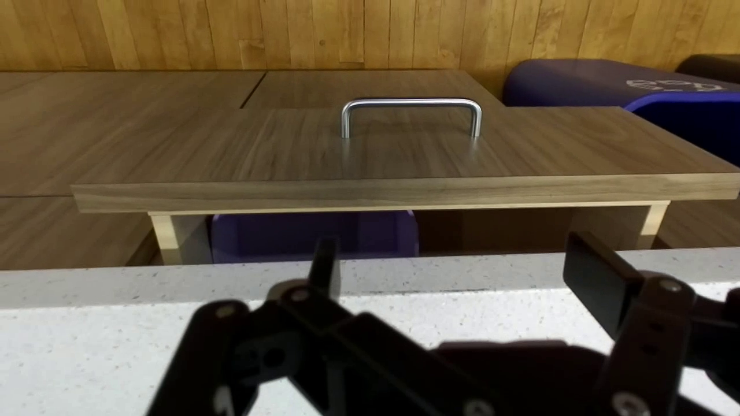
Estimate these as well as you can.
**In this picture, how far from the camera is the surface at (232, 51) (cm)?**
90.7

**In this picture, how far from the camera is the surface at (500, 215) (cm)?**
38.5

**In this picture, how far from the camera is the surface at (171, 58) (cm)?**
91.0

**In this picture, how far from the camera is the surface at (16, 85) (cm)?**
76.9

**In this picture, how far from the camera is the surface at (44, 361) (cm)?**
25.7

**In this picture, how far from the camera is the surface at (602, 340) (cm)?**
28.2

